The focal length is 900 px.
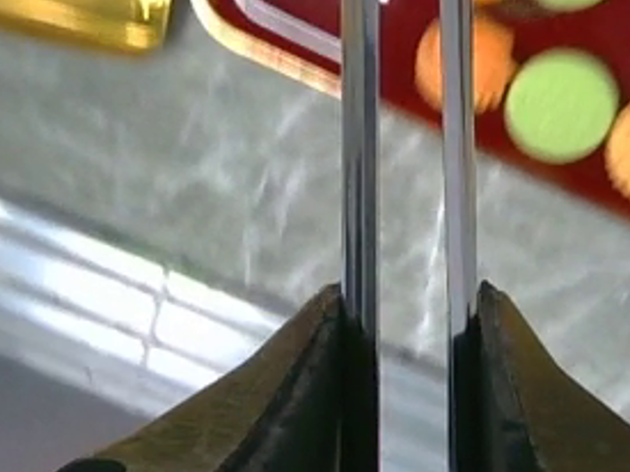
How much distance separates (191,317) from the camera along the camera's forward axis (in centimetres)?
46.9

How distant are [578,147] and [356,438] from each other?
0.262 metres

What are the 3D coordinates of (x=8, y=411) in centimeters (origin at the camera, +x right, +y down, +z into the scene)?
(-16.7, 9.6, 53.1)

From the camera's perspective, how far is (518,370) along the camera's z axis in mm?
103

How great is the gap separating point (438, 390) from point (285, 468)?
0.368 metres

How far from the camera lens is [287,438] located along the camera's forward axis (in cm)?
9.3

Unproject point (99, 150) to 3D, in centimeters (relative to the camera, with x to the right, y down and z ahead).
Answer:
(-9.9, -4.1, 44.0)

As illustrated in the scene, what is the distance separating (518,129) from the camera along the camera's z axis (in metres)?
0.366

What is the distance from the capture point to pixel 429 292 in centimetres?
42.6

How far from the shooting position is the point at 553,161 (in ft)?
1.212

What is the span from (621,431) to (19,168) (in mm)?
412

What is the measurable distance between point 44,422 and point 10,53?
8.28 inches

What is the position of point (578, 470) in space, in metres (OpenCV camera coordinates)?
(0.022, 0.020, 0.074)

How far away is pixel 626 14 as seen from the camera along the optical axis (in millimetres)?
341

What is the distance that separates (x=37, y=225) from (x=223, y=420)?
39.6 centimetres

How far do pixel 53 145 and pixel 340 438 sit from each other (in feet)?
1.143

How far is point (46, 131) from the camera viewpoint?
1.455 feet

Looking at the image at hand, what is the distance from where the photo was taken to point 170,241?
45.3 centimetres
